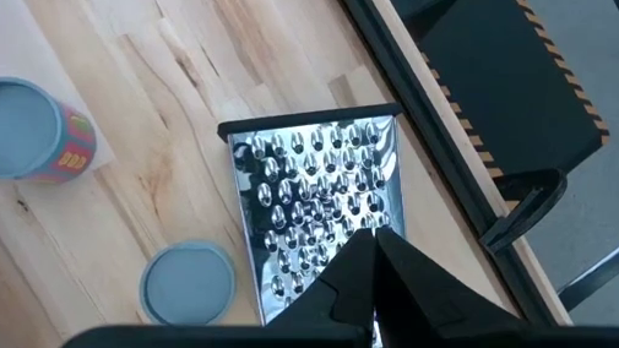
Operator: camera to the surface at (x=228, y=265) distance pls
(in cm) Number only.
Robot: 29.8
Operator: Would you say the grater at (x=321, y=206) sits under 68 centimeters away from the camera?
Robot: Yes
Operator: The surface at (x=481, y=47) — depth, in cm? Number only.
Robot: 131.6
